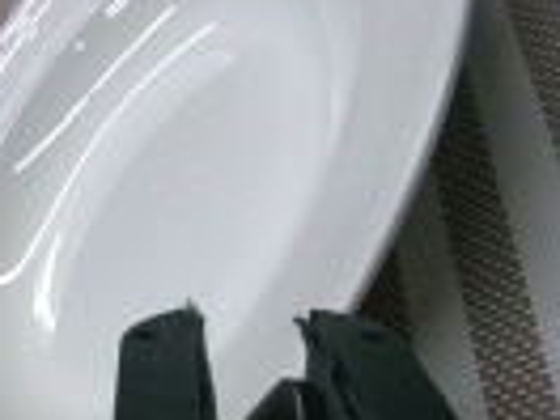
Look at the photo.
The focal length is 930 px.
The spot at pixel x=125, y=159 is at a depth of 26.6 centimetres.
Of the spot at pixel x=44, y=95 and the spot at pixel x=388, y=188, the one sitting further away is the spot at pixel x=44, y=95.
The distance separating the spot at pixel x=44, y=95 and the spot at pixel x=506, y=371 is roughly 18.2 centimetres.
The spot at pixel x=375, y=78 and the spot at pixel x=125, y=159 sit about 11.9 centimetres from each other.
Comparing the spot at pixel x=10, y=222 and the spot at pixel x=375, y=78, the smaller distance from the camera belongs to the spot at pixel x=375, y=78.
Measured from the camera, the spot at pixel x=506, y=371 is 15.3 centimetres away.
